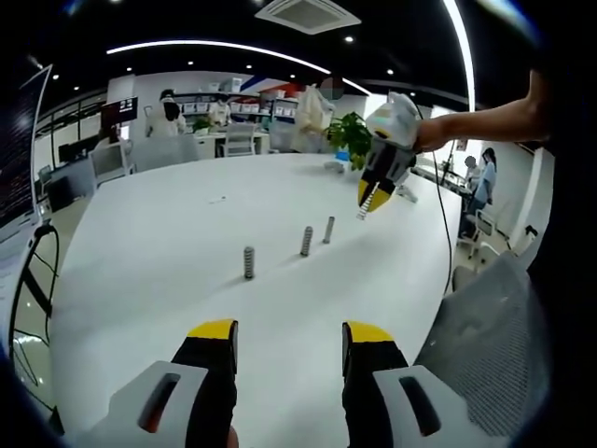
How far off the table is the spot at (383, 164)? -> About 7.4 inches.
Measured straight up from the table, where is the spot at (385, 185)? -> About 6.2 inches.
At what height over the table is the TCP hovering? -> About 4.6 inches.
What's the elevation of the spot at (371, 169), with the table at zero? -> About 6.8 inches.
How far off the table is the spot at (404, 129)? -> About 10.0 inches.
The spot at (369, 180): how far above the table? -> About 6.0 inches.
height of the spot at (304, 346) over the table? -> About 0.0 inches.
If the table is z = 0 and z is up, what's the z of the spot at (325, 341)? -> About 0.0 inches.
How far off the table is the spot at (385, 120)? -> About 10.2 inches.
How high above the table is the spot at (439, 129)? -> About 11.1 inches.
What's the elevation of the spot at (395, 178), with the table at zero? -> About 6.8 inches.
